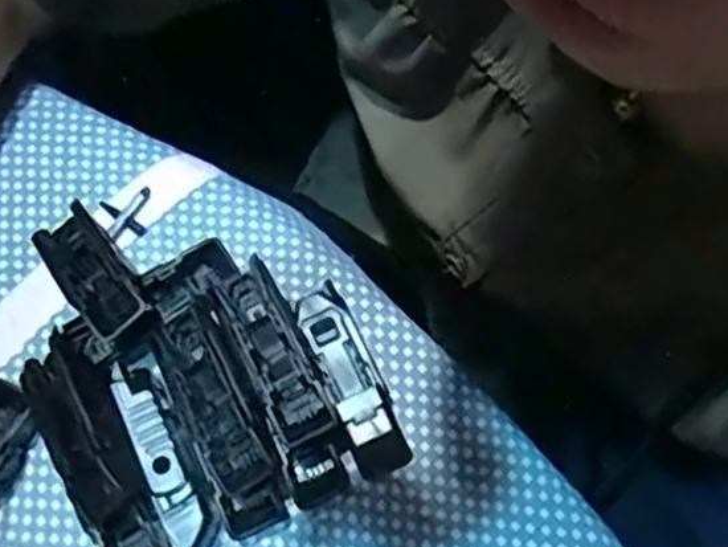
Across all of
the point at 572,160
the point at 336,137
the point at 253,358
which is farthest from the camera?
the point at 336,137

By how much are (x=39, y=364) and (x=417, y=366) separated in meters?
0.133

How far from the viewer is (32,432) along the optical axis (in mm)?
275

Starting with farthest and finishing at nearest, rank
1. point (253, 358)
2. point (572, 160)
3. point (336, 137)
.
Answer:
1. point (336, 137)
2. point (572, 160)
3. point (253, 358)

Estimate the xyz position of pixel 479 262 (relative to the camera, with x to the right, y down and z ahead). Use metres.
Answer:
(0.048, -0.004, 0.324)

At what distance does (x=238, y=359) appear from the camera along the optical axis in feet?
0.844

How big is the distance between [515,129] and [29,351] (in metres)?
0.199

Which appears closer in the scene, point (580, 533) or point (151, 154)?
point (580, 533)

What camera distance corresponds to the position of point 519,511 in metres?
0.262

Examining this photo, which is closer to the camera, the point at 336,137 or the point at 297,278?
the point at 297,278

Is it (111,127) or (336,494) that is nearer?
(336,494)

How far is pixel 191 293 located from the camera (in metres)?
0.274

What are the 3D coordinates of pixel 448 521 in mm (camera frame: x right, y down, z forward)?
(28, 82, 261)

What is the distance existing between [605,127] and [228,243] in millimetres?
144

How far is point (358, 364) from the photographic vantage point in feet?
0.875

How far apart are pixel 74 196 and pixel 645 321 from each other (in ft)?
0.723

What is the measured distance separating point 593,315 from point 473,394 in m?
0.064

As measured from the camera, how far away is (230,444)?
254mm

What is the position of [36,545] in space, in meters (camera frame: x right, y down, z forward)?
(-0.110, 0.091, 0.267)

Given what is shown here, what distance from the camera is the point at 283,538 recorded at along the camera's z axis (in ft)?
0.861

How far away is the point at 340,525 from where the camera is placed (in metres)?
0.263

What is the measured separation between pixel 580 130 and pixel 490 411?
0.348 ft

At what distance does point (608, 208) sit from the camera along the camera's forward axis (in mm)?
283
